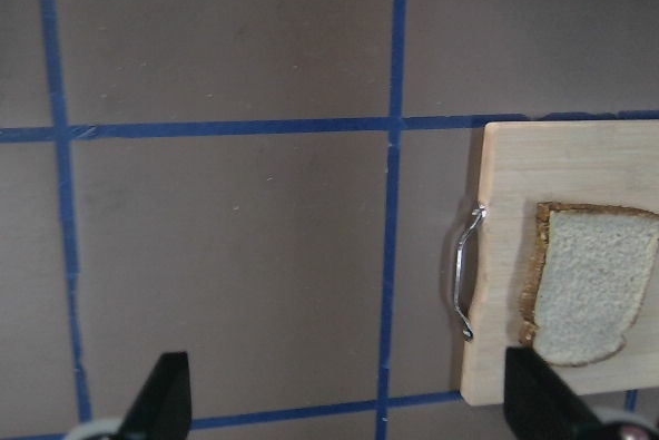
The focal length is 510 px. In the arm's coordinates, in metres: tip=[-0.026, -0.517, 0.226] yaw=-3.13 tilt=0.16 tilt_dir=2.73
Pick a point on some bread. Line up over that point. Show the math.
Bread: pixel (596, 251)
Where the gripper would land: (276, 203)
Error right in the image ≈ 0.255 m
Error up in the image ≈ -0.049 m
Image right, in the arm's axes = (cos(yaw), sin(yaw)) = (cos(-3.13), sin(-3.13)) = (-1.000, -0.012)
Image up, in the arm's axes = (-sin(yaw), cos(yaw)) = (0.012, -1.000)
Move = error right × image right + error up × image up = 0.255 × (-1.000, -0.012) + (-0.049) × (0.012, -1.000) = (-0.256, 0.046) m
New position = tip + move = (-0.026, -0.517) + (-0.256, 0.046) = (-0.282, -0.471) m
Distance to move = √((-0.256)² + 0.046²) = 0.260 m
Lined up before the move (within 0.02 m)? 0.260 ≥ 0.02, so no
